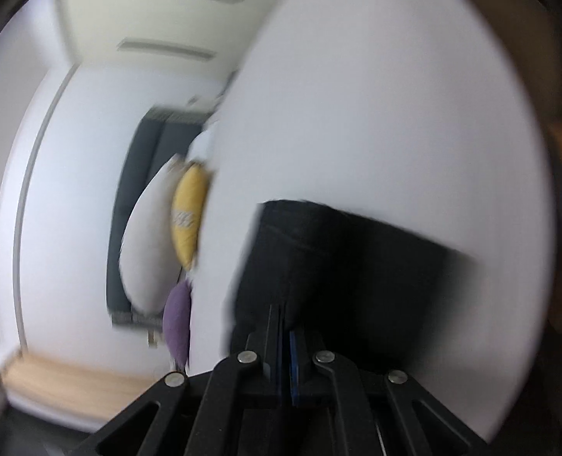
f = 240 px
From the camera, how far is the surface at (88, 308) (feet)? No need to be exact.
5 feet.
Compare the depth of the surface at (164, 222) and the surface at (209, 74). Which is farther?
The surface at (209, 74).
Estimate the camera's range to the surface at (159, 127). [feet] No need to be exact.
6 feet.
Which has the larger depth value, the surface at (234, 60) or the surface at (166, 180)?
The surface at (234, 60).
